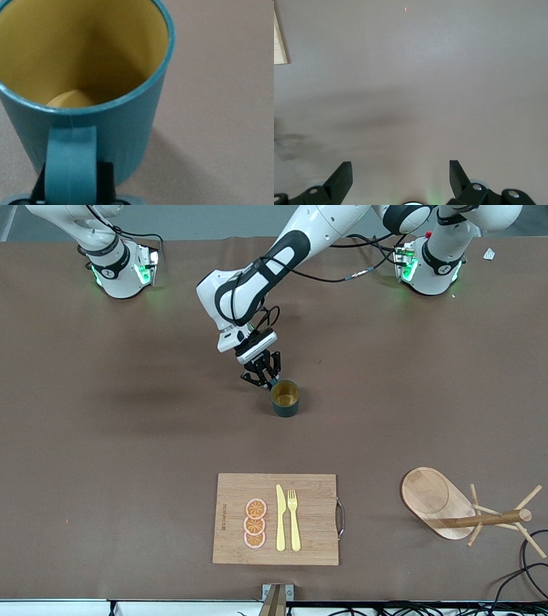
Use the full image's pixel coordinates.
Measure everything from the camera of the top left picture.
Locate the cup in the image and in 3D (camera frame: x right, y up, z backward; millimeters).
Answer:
(78,72), at (-38, 19, -218)

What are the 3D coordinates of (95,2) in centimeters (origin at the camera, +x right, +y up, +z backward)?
(-2.2, 5.4, -17.5)

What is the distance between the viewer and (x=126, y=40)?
189 mm

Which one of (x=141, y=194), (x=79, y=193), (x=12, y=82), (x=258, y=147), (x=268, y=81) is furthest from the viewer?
(x=268, y=81)

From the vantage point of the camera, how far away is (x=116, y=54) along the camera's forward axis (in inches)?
7.92

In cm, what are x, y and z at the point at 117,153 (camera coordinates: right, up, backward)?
(-0.9, -2.4, -16.0)

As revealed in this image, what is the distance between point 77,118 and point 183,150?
107mm

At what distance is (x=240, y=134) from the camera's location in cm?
22.8

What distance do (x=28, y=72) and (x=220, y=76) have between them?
0.140 metres

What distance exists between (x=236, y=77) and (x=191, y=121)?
0.176ft

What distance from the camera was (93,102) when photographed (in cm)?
22.6

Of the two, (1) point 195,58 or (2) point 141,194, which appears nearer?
(2) point 141,194

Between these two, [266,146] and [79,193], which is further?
[266,146]

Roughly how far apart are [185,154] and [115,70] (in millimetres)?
67

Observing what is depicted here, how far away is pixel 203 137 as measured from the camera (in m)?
0.225

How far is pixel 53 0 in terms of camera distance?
17.0 cm

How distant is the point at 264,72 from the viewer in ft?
0.850

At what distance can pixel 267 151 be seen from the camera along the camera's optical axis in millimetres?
223
